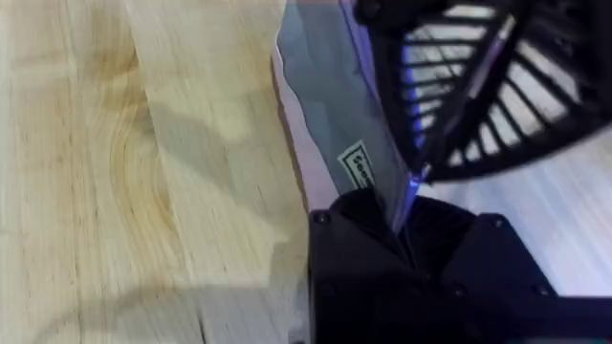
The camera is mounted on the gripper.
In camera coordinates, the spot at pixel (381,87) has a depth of 125mm.
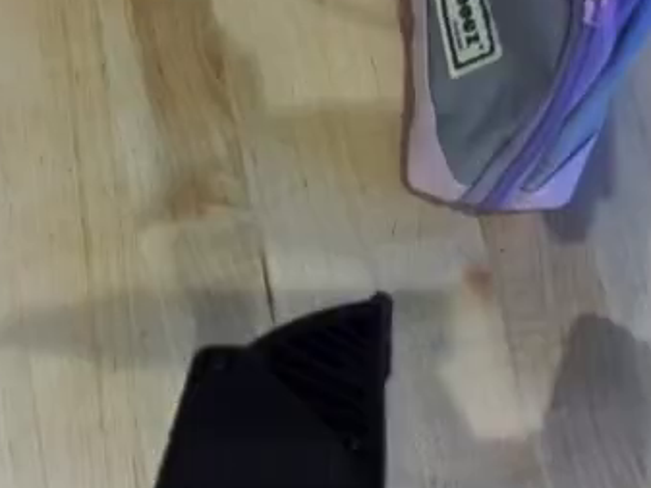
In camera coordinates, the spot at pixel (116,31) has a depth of 302mm.
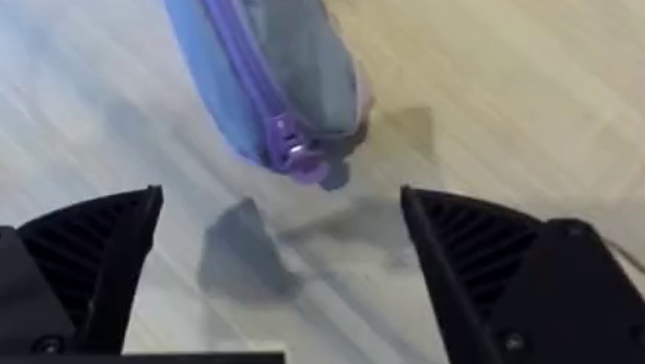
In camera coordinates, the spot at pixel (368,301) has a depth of 307mm.
